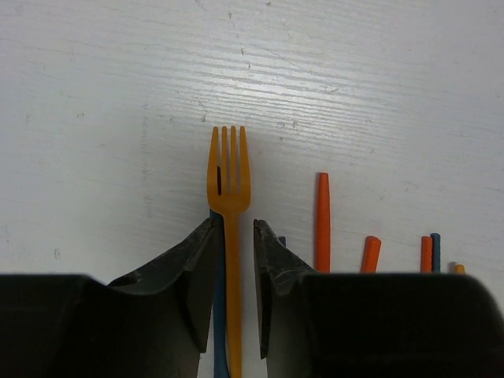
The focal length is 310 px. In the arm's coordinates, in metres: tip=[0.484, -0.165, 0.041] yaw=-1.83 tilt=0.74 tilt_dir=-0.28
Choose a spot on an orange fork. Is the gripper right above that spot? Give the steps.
Orange fork: pixel (231, 202)
Spot straight below the gripper: (235, 219)
Offset right in the picture ~ -0.001 m
Offset up in the picture ~ 0.009 m
Picture right, in the arm's axes = (cos(yaw), sin(yaw)) = (cos(-1.83), sin(-1.83)) = (-0.256, -0.967)
Picture up, in the arm's axes = (-sin(yaw), cos(yaw)) = (0.967, -0.256)
Move = offset right * picture right + offset up * picture up = -0.001 * (-0.256, -0.967) + 0.009 * (0.967, -0.256) = (0.009, -0.001) m
New position = tip + move = (0.484, -0.165) + (0.009, -0.001) = (0.493, -0.166) m
Length of the move = sqrt(0.009**2 + (-0.001)**2) = 0.009 m
Lined up (within 0.02 m)? 0.009 < 0.02, so yes
